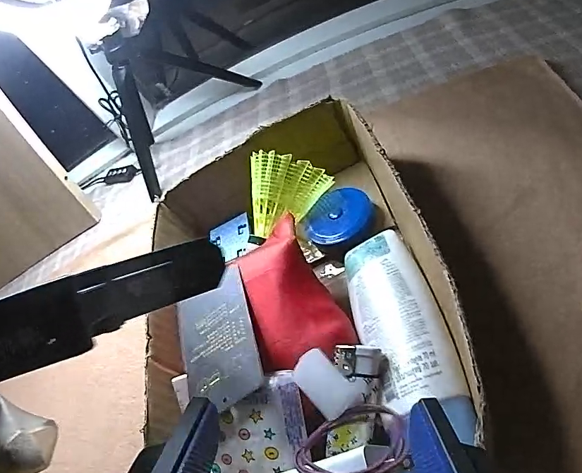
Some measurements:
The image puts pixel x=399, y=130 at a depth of 35 centimeters.
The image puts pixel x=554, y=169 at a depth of 25 centimeters.
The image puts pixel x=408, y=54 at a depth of 42 centimeters.
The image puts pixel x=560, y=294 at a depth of 21 centimeters.
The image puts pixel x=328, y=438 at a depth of 19 centimeters.
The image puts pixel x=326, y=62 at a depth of 49 centimeters.
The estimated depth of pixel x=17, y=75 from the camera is 51 centimeters.
